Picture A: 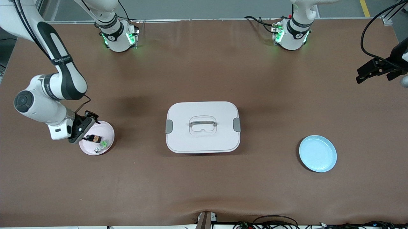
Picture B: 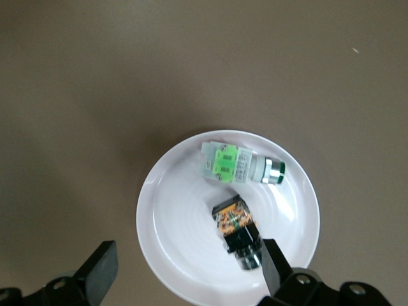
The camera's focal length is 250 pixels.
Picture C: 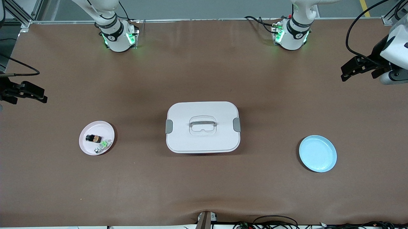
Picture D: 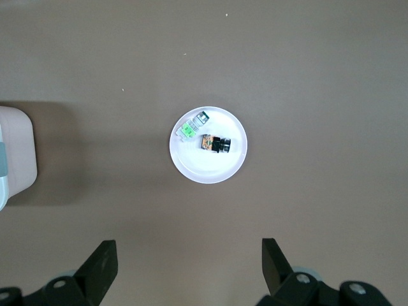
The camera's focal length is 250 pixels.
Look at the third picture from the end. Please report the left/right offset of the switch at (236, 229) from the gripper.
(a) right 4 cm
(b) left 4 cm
(a)
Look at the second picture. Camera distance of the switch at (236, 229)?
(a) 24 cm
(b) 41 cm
(a)
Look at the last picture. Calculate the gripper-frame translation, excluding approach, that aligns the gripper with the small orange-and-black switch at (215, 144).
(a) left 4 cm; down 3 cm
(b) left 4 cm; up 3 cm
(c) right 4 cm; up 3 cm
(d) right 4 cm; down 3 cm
(c)
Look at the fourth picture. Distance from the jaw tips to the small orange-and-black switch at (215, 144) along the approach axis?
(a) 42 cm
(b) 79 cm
(a)
